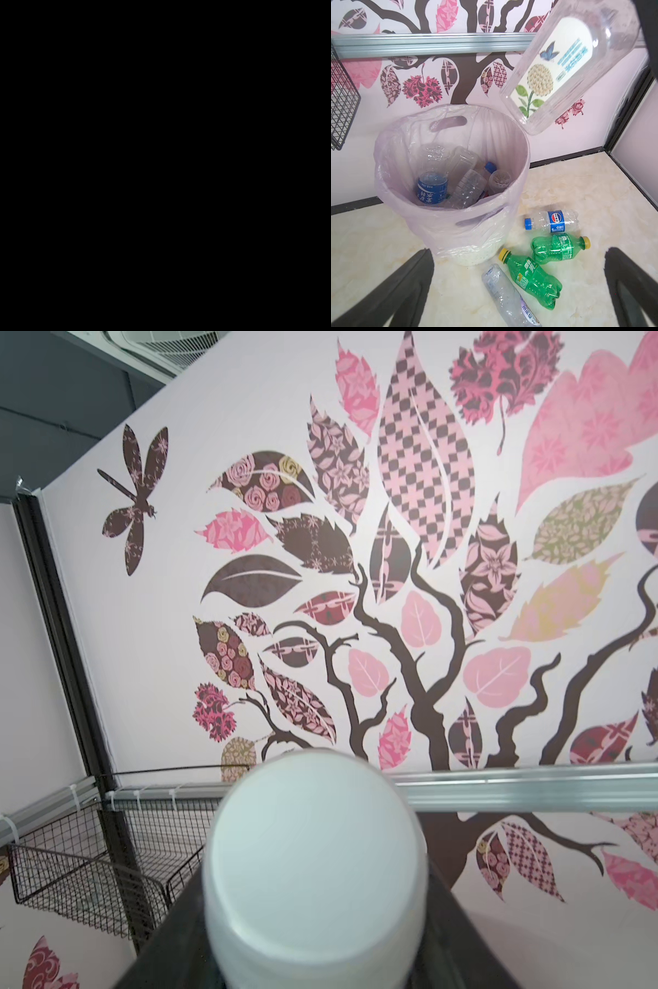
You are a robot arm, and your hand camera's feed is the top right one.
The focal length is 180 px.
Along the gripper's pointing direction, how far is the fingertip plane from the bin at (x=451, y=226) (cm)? approx. 12.8 cm
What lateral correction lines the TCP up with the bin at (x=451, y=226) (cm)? left by 9.1 cm
